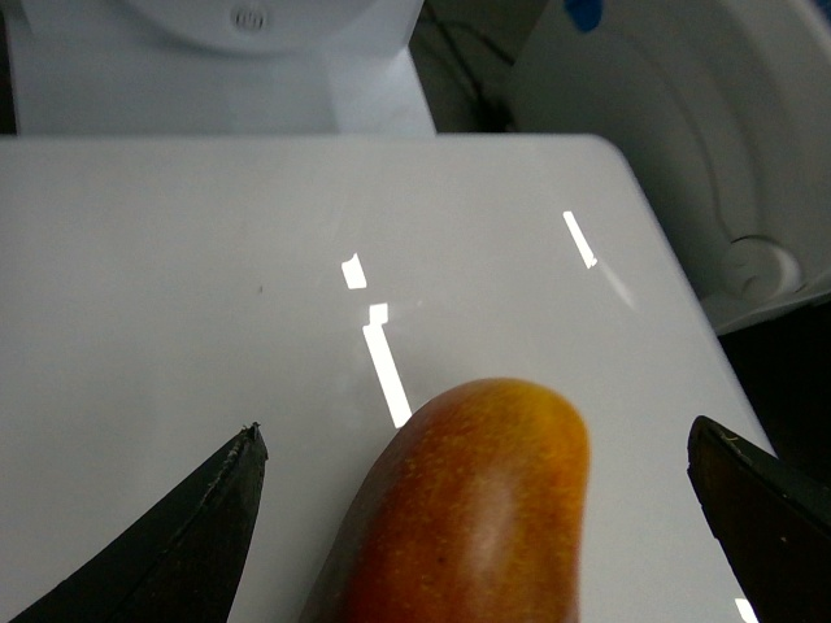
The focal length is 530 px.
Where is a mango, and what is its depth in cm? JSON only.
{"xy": [460, 531], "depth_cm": 11.6}
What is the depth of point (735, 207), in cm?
24.8
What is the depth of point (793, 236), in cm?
23.8
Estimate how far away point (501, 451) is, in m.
0.125
